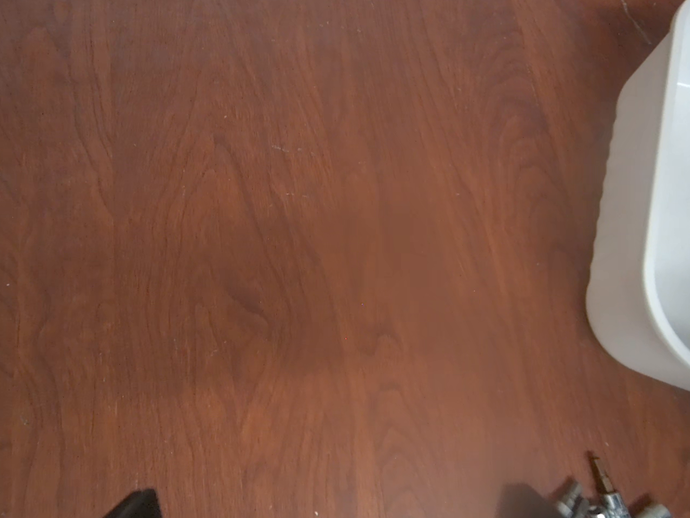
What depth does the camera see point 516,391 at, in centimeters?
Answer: 23.8 cm
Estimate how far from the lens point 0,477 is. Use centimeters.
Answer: 20.6 cm
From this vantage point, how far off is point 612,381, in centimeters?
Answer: 24.3 cm
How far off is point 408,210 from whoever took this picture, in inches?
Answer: 10.6 in
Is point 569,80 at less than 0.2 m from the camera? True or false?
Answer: False
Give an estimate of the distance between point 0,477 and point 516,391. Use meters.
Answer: 0.328 m
